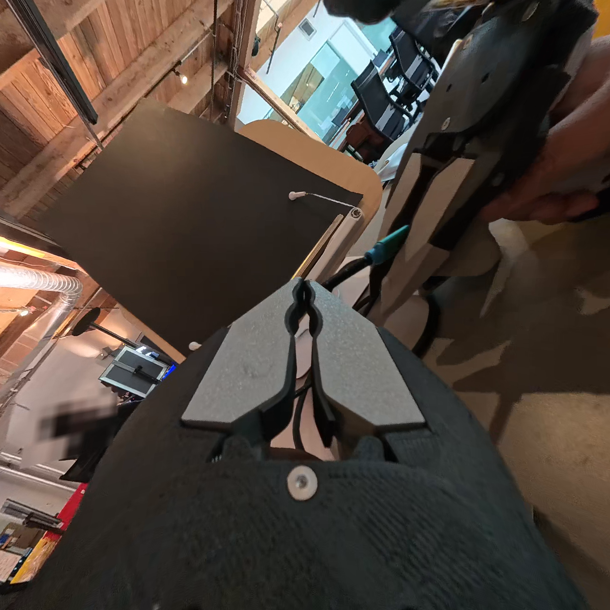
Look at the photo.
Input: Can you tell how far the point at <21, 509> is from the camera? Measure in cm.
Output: Depth: 146.2 cm.
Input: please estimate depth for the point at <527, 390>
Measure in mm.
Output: 145 mm from the camera.
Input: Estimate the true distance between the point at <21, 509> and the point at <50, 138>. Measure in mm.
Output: About 3863 mm apart.
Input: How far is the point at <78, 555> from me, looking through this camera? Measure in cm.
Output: It's about 4.4 cm away.
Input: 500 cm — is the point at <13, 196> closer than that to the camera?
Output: yes
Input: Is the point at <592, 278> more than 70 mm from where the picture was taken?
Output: yes
